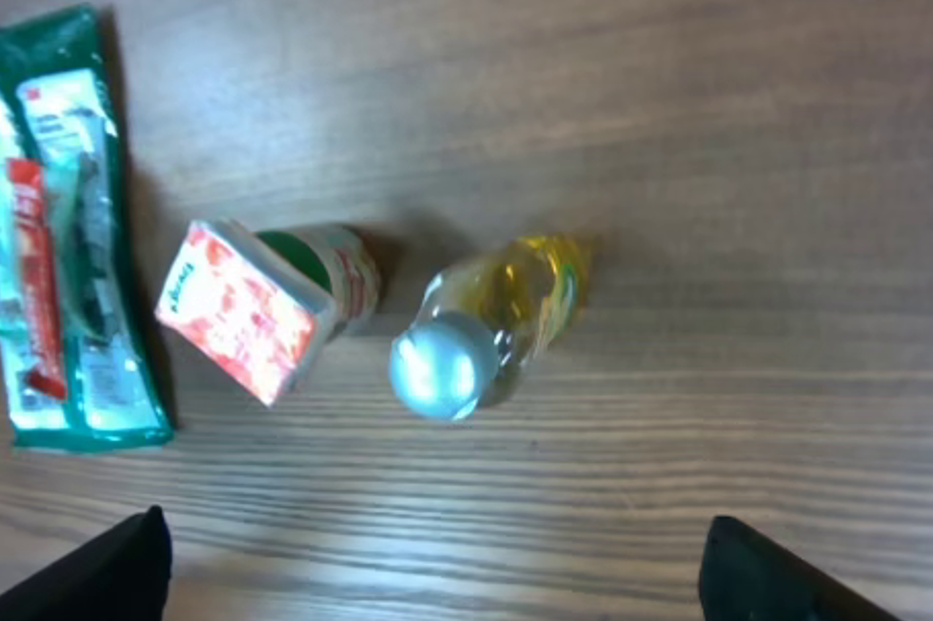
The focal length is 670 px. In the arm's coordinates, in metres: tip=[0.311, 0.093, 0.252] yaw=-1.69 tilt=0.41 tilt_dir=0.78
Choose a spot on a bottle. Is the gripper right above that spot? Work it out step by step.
Bottle: at (503, 302)
Spot straight below the gripper: (604, 288)
Error right in the picture ≈ -0.024 m
Error up in the picture ≈ 0.011 m, ignoring height (the point only appears below the landing spot because of the viewpoint)
Picture right, in the arm's axes = (cos(yaw), sin(yaw)) = (cos(-1.69), sin(-1.69)) = (-0.119, -0.993)
Picture up, in the arm's axes = (-sin(yaw), cos(yaw)) = (0.993, -0.119)
Move = error right × picture right + error up × picture up = -0.024 × (-0.119, -0.993) + 0.011 × (0.993, -0.119) = (0.014, 0.023) m
Goal = tip + move = (0.311, 0.093) + (0.014, 0.023) = (0.325, 0.116) m
Length of the move = √(0.014² + 0.023²) = 0.027 m
Lined up (within 0.02 m)? 0.027 ≥ 0.02, so no
